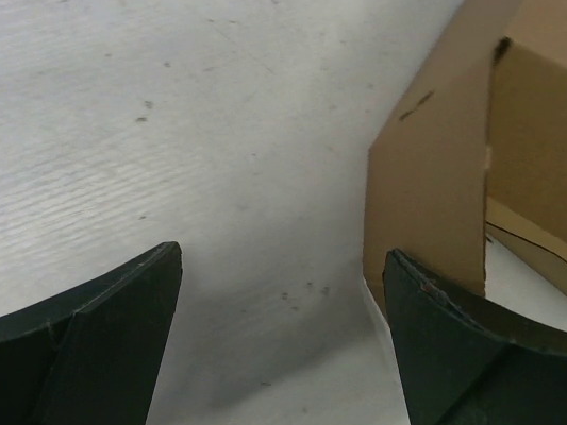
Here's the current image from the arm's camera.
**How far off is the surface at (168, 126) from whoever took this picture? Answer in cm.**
17.5 cm

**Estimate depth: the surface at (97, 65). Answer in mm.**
169 mm

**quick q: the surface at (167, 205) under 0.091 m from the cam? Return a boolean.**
false

